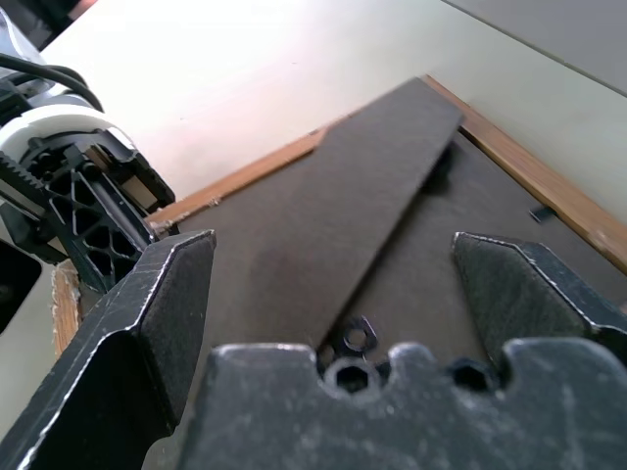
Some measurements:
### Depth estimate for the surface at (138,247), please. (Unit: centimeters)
12.6 centimeters

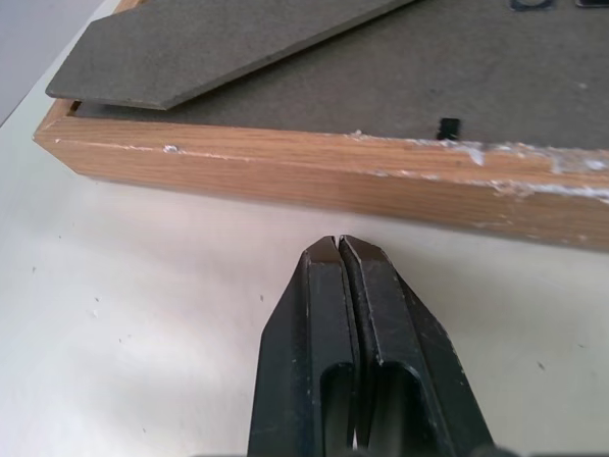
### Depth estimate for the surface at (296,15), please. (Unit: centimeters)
11.5 centimeters

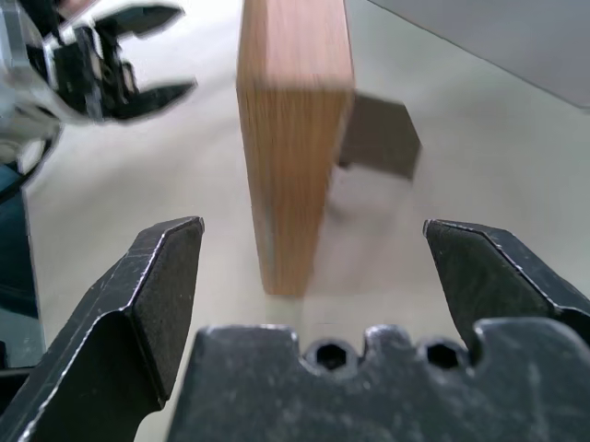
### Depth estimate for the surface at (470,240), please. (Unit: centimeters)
8.1 centimeters

